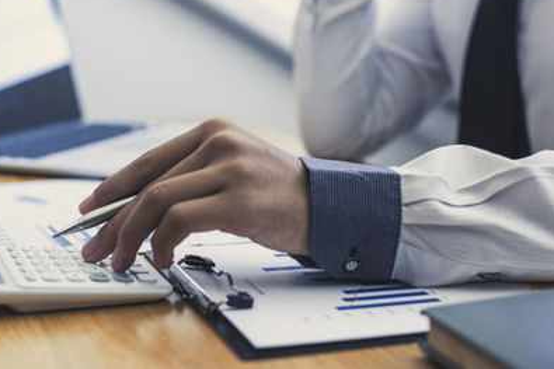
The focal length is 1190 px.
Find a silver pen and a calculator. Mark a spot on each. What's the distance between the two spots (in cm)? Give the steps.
Silver pen: at (96, 218), depth ≈ 82.0 cm
Calculator: at (28, 277), depth ≈ 75.7 cm
Gap in the image plane ≈ 4.9 cm
Depth gap = 82.0 - 75.7 = 6.3 cm
Total distance = √(gap in the image plane² + depth gap²) = √(4.9² + 6.3²) = 8.0 cm
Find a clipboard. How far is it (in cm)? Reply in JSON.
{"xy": [302, 302], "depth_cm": 76.4}
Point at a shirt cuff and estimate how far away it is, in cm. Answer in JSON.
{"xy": [354, 218], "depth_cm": 80.7}
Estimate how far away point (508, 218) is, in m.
0.823
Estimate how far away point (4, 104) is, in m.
1.414
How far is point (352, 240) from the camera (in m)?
0.804
